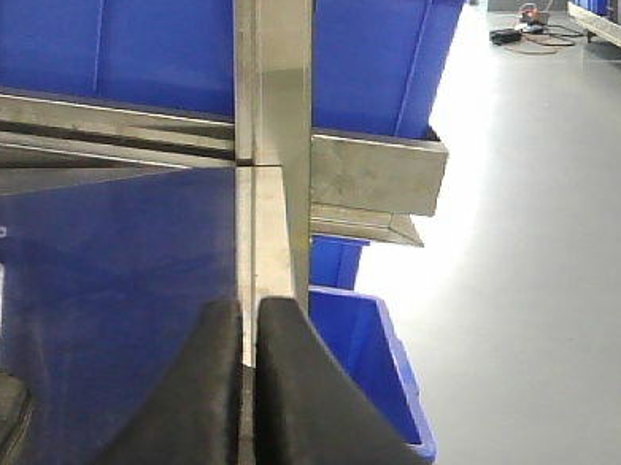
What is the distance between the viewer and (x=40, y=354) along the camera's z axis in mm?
410

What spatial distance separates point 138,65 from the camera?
0.700 m

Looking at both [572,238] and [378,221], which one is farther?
[572,238]

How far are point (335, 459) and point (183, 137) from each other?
2.049 ft

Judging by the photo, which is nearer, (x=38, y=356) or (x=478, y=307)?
(x=38, y=356)

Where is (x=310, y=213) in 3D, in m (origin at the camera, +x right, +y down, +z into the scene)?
(0.000, -0.017, 0.681)

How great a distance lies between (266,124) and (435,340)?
127.3 centimetres

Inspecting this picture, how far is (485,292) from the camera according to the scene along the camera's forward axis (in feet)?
6.581

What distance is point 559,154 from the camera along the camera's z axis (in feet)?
9.257

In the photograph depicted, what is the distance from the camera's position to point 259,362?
0.109 m

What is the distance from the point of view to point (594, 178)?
8.664ft

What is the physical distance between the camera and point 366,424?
85 mm

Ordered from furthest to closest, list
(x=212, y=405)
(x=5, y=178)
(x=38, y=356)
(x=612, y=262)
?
(x=612, y=262) → (x=5, y=178) → (x=38, y=356) → (x=212, y=405)

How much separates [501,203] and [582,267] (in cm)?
39.9

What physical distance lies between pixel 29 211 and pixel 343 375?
505 millimetres

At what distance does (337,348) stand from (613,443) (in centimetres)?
63.0

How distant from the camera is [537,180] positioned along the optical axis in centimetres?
262.6

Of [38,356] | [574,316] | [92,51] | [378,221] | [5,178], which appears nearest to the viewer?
[38,356]

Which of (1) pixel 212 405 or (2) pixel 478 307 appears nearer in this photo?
(1) pixel 212 405

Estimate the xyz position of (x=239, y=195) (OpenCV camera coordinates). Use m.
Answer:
(-0.055, -0.028, 0.596)

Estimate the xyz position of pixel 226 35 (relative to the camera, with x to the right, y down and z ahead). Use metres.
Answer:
(-0.075, -0.177, 0.689)

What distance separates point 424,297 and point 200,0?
1414 mm

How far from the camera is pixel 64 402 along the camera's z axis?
14.91 inches
